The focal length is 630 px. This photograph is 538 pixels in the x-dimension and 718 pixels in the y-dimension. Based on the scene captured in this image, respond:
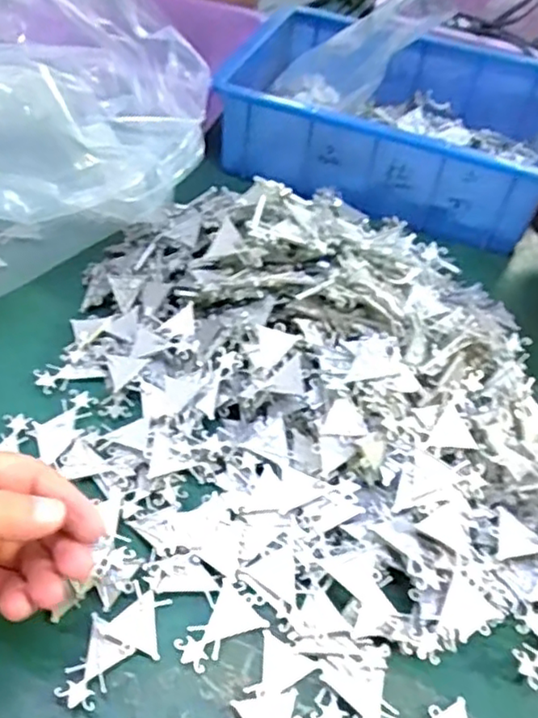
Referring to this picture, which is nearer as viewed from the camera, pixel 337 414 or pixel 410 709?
pixel 410 709

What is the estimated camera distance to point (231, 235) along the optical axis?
1.346ft

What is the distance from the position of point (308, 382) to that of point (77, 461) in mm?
143

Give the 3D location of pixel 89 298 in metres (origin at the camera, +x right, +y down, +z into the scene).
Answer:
(-0.131, -0.044, 0.459)

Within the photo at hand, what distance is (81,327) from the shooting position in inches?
17.04

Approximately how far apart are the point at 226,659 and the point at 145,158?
0.332m

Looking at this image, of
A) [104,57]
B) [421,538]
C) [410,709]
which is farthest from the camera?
[104,57]

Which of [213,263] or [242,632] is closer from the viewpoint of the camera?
[242,632]

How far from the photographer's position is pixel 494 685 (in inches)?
12.26

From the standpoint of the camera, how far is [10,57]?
527 millimetres

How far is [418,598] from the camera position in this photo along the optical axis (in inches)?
12.57

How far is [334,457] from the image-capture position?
34.8 cm

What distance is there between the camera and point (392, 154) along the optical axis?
533mm

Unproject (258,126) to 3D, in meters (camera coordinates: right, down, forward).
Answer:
(-0.010, -0.200, 0.560)

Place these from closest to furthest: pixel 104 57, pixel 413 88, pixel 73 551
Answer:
pixel 73 551 < pixel 104 57 < pixel 413 88

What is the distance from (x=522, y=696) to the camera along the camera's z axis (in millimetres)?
308

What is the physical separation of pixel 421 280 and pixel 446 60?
31.6 centimetres

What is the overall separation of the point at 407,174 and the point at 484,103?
0.184 m

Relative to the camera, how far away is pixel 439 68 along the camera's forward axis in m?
0.644

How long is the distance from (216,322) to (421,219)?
24.6cm

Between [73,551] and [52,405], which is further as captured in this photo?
[52,405]

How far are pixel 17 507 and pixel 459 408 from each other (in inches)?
9.81

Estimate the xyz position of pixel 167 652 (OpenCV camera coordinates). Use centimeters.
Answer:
(-4.9, 14.3, 30.1)
